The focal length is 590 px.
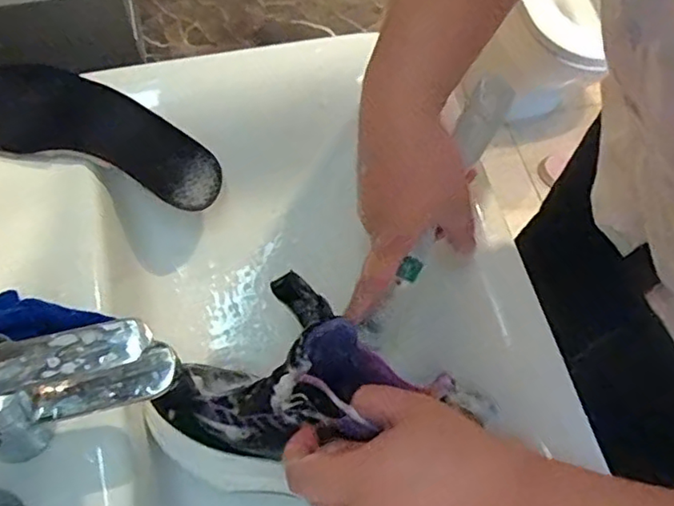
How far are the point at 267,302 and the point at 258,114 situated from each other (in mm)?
170

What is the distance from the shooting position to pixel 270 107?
1.717 ft

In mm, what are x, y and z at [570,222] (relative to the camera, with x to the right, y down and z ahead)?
(300, -39, 777)

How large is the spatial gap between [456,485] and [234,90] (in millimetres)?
363

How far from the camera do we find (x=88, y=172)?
0.445 meters

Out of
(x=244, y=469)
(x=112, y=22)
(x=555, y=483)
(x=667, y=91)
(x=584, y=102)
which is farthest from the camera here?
(x=584, y=102)

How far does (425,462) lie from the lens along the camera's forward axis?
0.329m

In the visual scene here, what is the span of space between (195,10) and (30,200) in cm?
32.4

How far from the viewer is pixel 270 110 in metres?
0.524

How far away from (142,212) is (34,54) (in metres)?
0.156

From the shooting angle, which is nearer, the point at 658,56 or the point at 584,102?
the point at 658,56

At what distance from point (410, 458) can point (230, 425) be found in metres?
0.135

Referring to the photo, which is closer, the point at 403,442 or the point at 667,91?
the point at 667,91

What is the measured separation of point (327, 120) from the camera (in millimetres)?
529

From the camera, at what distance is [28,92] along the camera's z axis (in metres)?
0.460

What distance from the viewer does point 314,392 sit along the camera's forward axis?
1.215ft

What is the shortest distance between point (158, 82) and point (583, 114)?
125.2 centimetres

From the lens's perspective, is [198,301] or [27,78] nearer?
[27,78]

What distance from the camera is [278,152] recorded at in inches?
20.97

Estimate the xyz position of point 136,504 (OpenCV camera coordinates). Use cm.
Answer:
(-12.6, 15.8, 37.1)

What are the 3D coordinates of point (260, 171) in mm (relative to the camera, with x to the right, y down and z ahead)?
(-70, -74, 534)

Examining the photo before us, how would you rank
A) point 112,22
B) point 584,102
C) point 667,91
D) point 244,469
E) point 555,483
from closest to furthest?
point 667,91 < point 555,483 < point 244,469 < point 112,22 < point 584,102

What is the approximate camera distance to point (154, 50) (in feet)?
2.037
